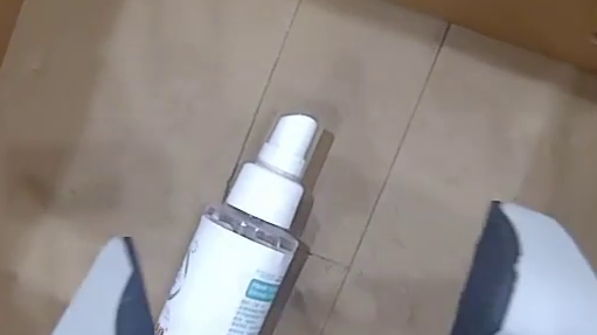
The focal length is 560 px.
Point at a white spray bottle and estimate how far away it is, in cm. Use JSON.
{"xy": [227, 316], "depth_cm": 20.7}
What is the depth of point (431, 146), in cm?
23.7
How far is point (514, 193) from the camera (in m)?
0.235
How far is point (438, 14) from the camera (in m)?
0.223
